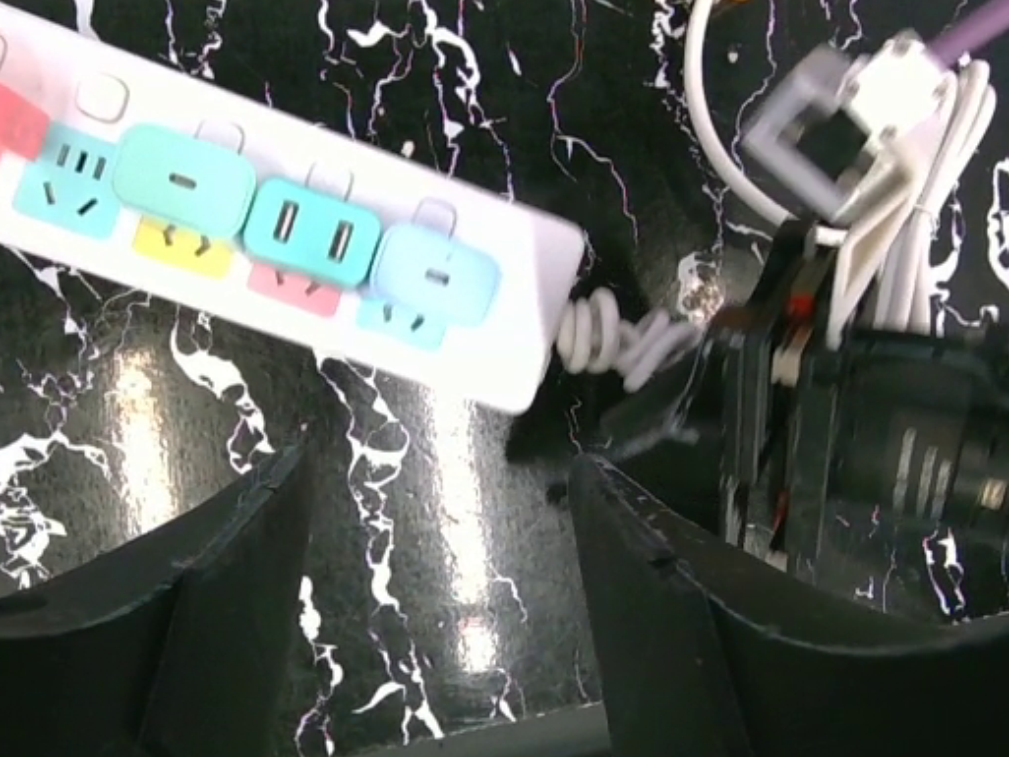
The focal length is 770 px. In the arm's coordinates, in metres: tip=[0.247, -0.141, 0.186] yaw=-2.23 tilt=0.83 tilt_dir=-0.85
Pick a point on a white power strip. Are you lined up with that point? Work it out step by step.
White power strip: pixel (461, 258)
Going straight down, the gripper lands at: (361, 390)
Gap right in the image ≈ 0.026 m
Gap up in the image ≈ 0.050 m
Image right, in the arm's axes = (cos(yaw), sin(yaw)) = (cos(-2.23), sin(-2.23)) = (-0.612, -0.790)
Image up, in the arm's axes = (-sin(yaw), cos(yaw)) = (0.790, -0.612)
Move = gap right × image right + gap up × image up = 0.026 × (-0.612, -0.790) + 0.050 × (0.790, -0.612) = (0.024, -0.051) m
Target = tip + move = (0.247, -0.141) + (0.024, -0.051) = (0.271, -0.192) m
Distance to move = √(0.024² + (-0.051)²) = 0.056 m
Lined up (within 0.02 m)? 0.056 ≥ 0.02, so no
